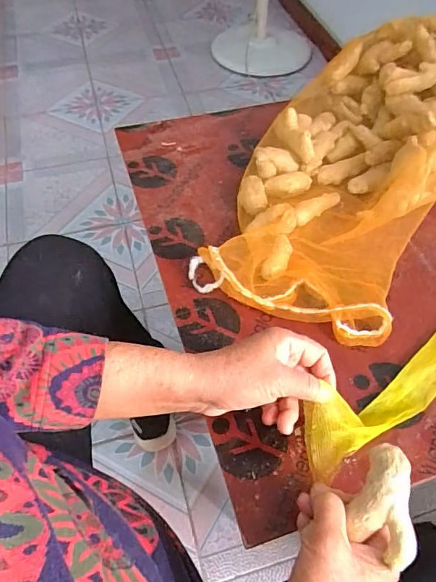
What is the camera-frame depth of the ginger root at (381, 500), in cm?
31.8
